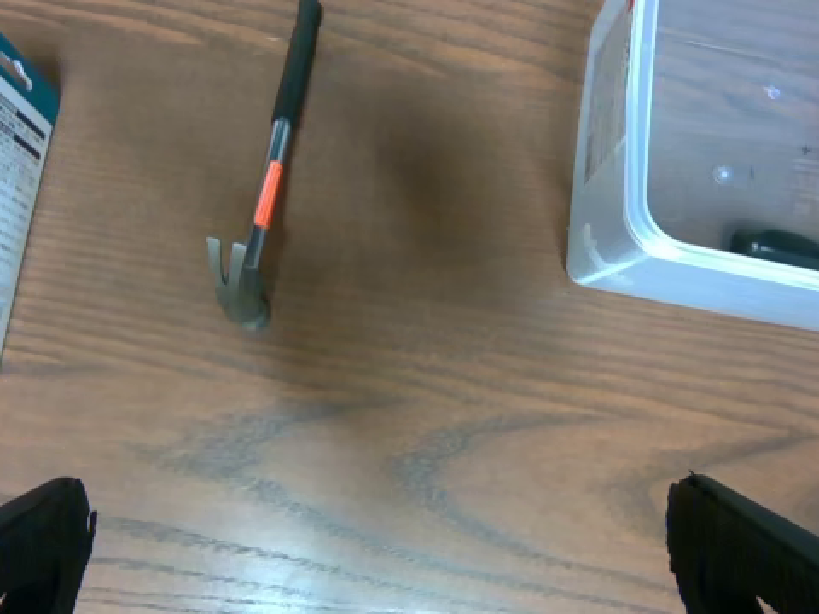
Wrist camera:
the black-and-yellow screwdriver at 777,246 approach depth from the fingertips:
0.216 meters
the hammer at 239,282 approach depth from the fingertips:
0.166 meters
lateral correction for the black-and-yellow screwdriver at 777,246:
right: 0.210 meters
hand lateral shift for the hammer at 239,282:
left: 0.072 meters
